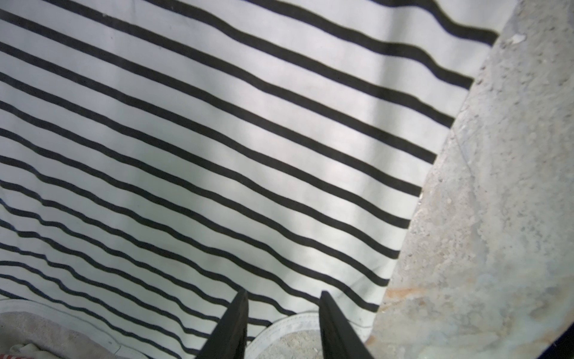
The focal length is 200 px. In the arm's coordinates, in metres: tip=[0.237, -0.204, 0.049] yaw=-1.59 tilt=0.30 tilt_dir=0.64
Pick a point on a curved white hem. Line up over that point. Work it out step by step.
Curved white hem: pixel (292, 322)
Where the gripper would land: (293, 247)
Offset right in the picture ~ -0.001 m
Offset up in the picture ~ -0.059 m
Picture right, in the arm's axes = (cos(yaw), sin(yaw)) = (cos(-1.59), sin(-1.59)) = (-0.019, -1.000)
Picture up, in the arm's axes = (-sin(yaw), cos(yaw)) = (1.000, -0.019)
Move = offset right * picture right + offset up * picture up = -0.001 * (-0.019, -1.000) + (-0.059) * (1.000, -0.019) = (-0.059, 0.002) m
Goal = tip + move = (0.237, -0.204) + (-0.059, 0.002) = (0.178, -0.202) m
Distance to move = sqrt((-0.059)**2 + 0.002**2) = 0.059 m
Lined up already (within 0.02 m)? 0.059 >= 0.02, so no
